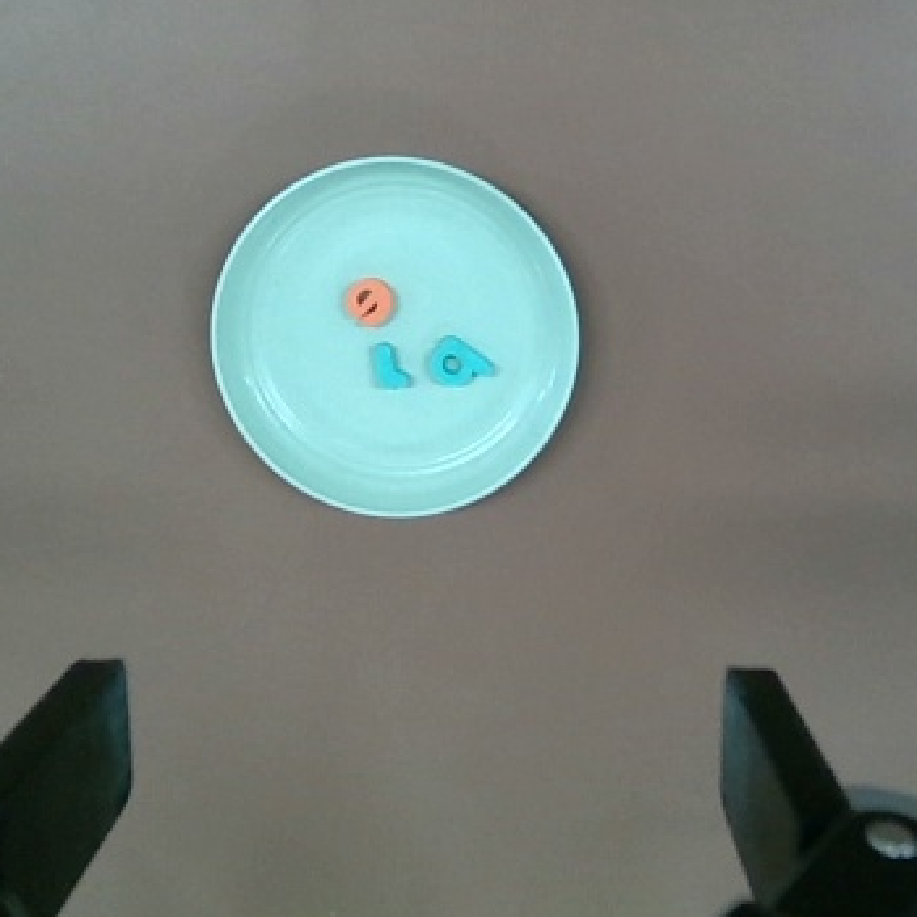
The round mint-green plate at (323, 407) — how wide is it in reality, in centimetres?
19.7 cm
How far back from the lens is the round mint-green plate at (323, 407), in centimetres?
57.0 cm
